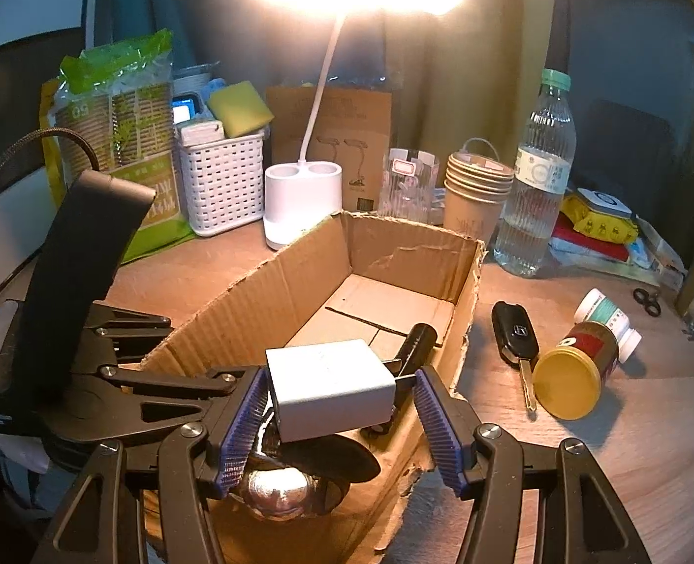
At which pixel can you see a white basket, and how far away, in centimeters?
[222,181], 31.2 centimeters

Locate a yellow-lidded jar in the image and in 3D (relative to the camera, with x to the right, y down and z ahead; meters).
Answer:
(576, 373), at (0.152, 0.059, 0.150)

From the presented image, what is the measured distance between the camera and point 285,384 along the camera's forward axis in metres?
0.100

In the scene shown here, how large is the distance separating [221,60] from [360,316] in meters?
0.484

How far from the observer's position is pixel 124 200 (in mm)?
69

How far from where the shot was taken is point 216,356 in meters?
0.164

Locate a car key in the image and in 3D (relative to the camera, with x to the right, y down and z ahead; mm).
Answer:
[515,334], at (138, 42, 218)

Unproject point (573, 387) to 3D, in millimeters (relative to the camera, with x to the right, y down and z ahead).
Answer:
(153, 69, 153)

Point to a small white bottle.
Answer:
(611, 314)

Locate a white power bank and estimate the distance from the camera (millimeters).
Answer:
(330, 388), 99 millimeters

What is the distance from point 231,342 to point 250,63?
0.455 m

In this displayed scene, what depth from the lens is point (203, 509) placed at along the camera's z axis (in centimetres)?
4.7

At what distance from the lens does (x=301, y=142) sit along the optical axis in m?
0.350

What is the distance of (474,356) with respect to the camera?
22.0 cm

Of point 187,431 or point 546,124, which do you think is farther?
point 546,124

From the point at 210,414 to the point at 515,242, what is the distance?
32.9 cm

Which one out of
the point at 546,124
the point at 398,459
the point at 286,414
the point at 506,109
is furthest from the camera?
the point at 506,109

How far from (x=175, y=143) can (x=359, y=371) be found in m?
0.318

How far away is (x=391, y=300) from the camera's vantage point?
26.2cm

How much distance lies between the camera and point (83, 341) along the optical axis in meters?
0.101

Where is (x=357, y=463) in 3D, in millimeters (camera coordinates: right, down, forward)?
(4, 70, 103)

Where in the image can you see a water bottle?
(537, 186)

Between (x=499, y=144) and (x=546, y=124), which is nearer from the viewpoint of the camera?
(x=546, y=124)
